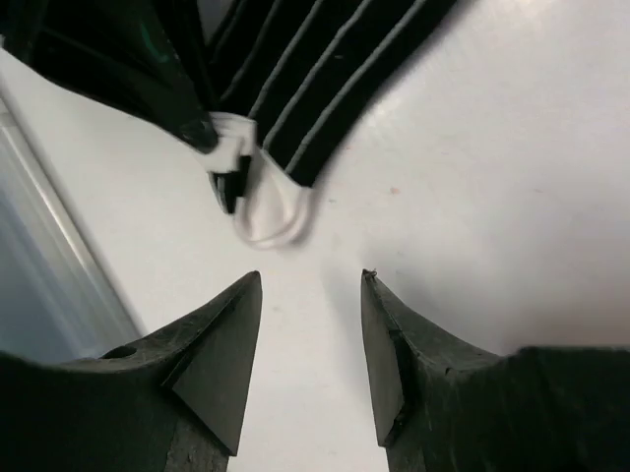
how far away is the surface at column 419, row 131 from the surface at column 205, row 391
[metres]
0.127 m

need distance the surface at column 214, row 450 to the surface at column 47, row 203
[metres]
0.299 m

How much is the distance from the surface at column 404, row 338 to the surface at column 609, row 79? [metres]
0.115 m

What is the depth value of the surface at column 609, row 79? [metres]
0.126 m

